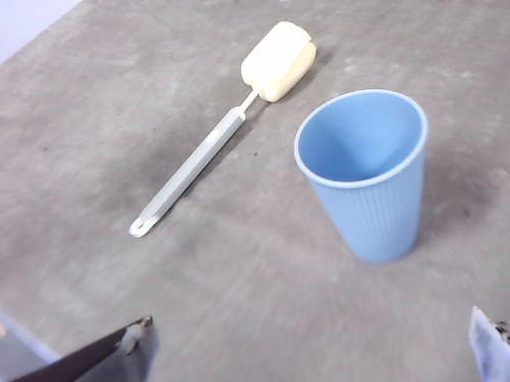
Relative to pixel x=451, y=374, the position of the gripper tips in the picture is higher.
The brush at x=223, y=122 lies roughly 0.379 meters from the fingertips.
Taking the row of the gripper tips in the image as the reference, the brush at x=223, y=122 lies above it.
